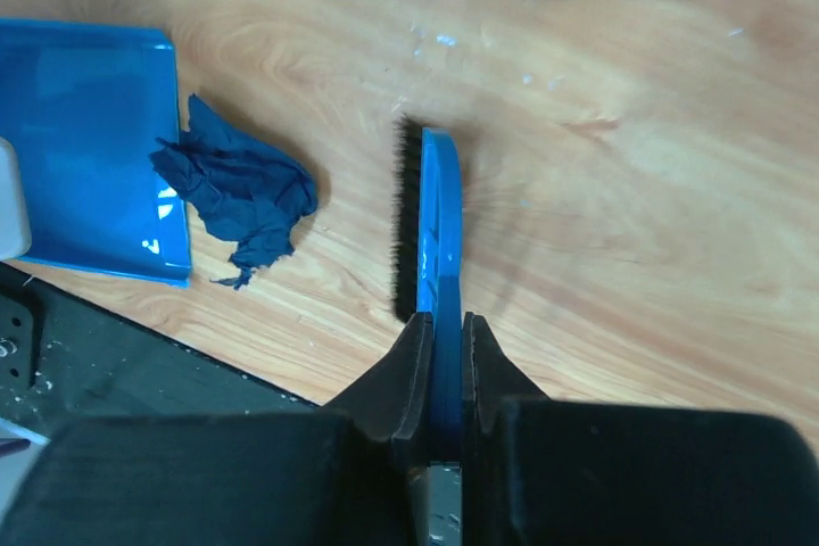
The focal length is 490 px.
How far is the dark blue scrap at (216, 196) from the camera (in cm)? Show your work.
Physical span ≈ 7.8 cm
Opposite edges: (152, 154), (291, 244)
Span in pixels = sqrt((291 - 152)^2 + (244 - 154)^2) = 166 px
Distance = focal length * physical span / span in pixels = 490 * 7.8 / 166 = 23.0 cm
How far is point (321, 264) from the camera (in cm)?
25.7
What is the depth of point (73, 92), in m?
0.24
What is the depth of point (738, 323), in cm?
23.1
